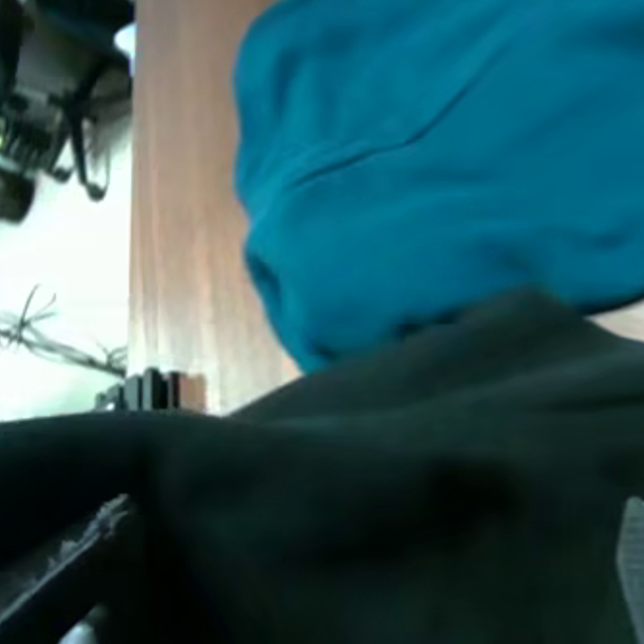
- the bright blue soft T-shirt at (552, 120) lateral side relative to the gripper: right
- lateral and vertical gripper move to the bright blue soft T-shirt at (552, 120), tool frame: right: 0.057m, up: 0.035m
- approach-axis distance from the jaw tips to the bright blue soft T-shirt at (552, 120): 0.171m
